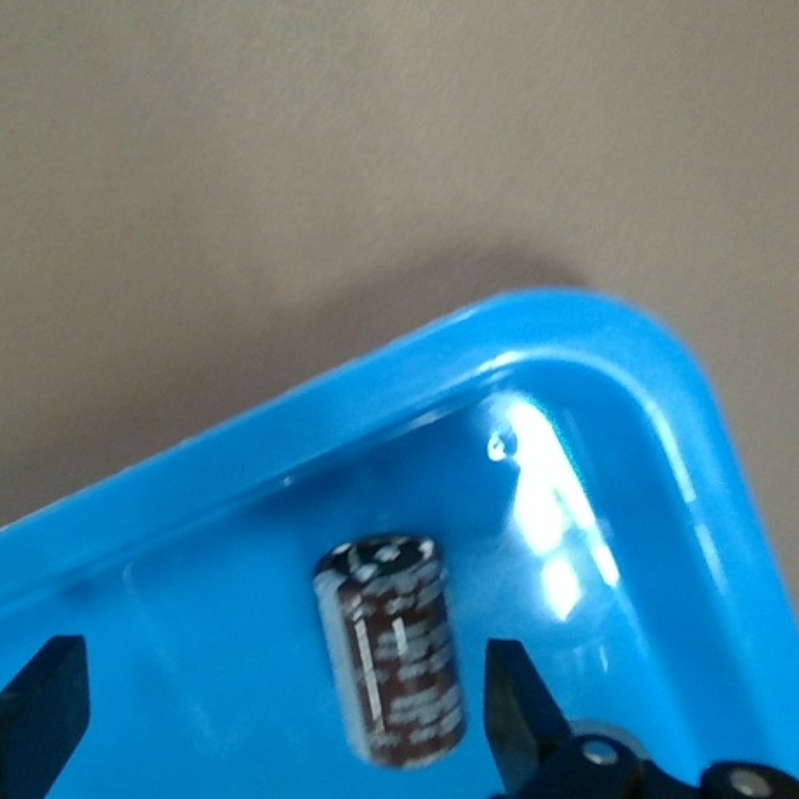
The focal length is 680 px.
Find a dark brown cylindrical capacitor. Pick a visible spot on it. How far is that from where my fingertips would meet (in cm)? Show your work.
Where the fingertips would meet: at (285, 680), depth ≈ 16.4 cm
Dark brown cylindrical capacitor: at (378, 584), depth ≈ 14.6 cm
Forward = object depth - fingertip depth = 14.6 - 16.4 = -1.8 cm
Right of the fingertips ≈ 2.1 cm
Down from the fingertips ≈ -2.8 cm
Straight-line distance = sqrt(forward^2 + right^2 + down^2) = sqrt((-1.8)^2 + 2.1^2 + (-2.8)^2) = 3.9 cm
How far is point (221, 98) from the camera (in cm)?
14.9
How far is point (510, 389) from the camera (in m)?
0.154
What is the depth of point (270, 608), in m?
0.172
